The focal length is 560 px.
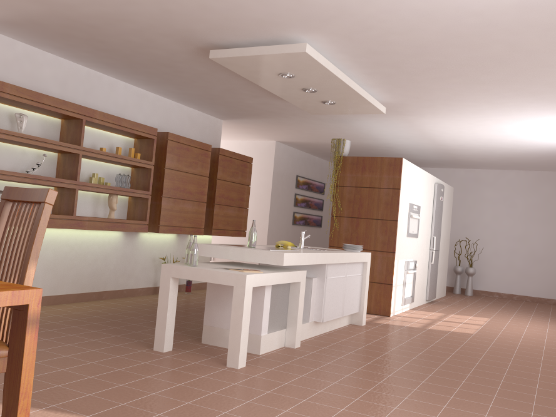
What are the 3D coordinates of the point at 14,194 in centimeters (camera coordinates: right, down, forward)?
(-105, -6, 224)

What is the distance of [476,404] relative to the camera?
342 cm

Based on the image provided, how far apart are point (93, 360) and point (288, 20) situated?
273 cm

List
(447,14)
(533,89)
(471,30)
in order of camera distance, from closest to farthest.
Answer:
(447,14), (471,30), (533,89)

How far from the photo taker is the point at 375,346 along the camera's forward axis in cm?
497

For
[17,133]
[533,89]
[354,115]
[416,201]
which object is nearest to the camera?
[17,133]

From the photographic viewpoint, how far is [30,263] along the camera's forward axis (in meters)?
2.05

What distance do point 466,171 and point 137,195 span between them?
24.0ft

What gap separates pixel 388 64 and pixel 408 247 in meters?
3.28

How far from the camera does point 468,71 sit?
484cm

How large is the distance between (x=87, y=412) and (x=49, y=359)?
107 cm

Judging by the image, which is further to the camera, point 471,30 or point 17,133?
point 17,133

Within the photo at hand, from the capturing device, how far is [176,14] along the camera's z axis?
4145 mm

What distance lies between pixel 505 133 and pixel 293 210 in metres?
4.36

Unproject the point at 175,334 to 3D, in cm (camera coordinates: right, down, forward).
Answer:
(-88, 108, 480)

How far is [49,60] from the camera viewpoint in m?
5.51

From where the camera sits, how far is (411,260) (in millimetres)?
7686

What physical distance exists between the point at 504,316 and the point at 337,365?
15.3ft

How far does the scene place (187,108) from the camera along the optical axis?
7486 millimetres

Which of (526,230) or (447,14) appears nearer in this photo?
(447,14)

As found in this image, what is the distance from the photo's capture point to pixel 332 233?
7.31 m

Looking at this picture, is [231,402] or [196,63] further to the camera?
[196,63]

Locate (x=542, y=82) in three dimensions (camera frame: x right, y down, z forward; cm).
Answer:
(239, -114, 496)
